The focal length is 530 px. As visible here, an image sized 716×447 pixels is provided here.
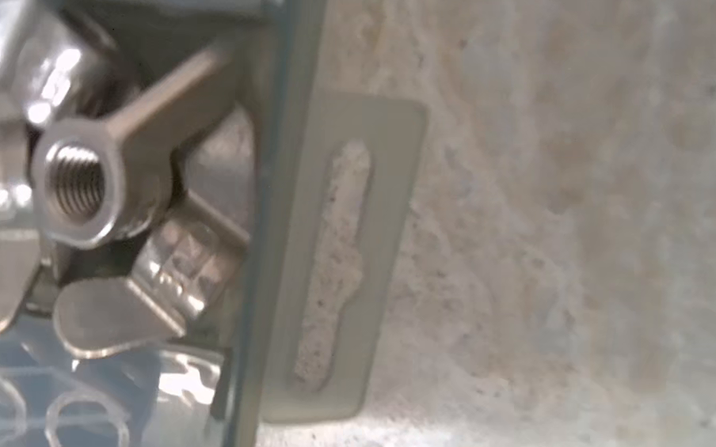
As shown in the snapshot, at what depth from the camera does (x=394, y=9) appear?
0.108 m

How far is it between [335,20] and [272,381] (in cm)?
7.1

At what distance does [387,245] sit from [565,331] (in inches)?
1.59

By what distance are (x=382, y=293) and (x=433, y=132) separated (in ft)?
0.103

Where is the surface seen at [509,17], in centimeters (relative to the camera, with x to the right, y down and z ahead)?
(2.4, -3.3, 11.1)

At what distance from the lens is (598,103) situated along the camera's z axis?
11.6cm

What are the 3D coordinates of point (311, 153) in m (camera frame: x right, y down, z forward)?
(-0.010, -0.012, 0.111)

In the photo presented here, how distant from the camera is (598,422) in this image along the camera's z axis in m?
0.129

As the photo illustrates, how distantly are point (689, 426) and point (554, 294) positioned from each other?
4.0 centimetres

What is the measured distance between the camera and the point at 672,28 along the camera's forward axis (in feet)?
0.375

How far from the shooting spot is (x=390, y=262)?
118 mm

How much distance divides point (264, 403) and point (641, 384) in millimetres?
79

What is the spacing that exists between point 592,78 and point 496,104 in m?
0.016

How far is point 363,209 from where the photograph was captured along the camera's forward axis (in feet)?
0.376

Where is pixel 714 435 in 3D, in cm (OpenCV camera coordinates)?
(7.2, 4.3, 13.2)

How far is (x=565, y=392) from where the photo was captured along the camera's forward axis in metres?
0.127

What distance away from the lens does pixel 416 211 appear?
11.6 cm

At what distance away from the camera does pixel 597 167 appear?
11.8cm
